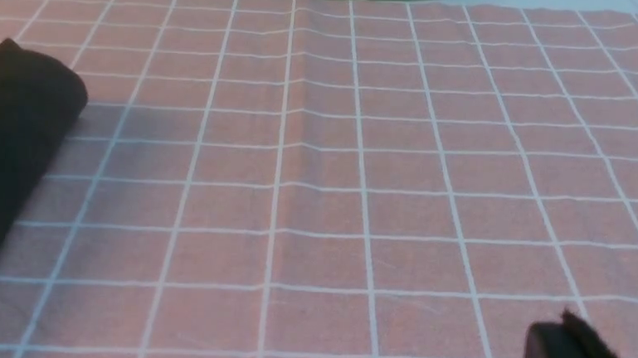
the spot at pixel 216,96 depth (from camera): 49 cm
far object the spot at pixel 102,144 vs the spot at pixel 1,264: the spot at pixel 102,144
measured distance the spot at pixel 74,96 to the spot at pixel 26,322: 16 cm
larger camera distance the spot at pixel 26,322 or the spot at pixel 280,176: the spot at pixel 280,176
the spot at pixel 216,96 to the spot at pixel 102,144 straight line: 9 cm
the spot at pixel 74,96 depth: 44 cm
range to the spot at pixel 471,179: 43 cm
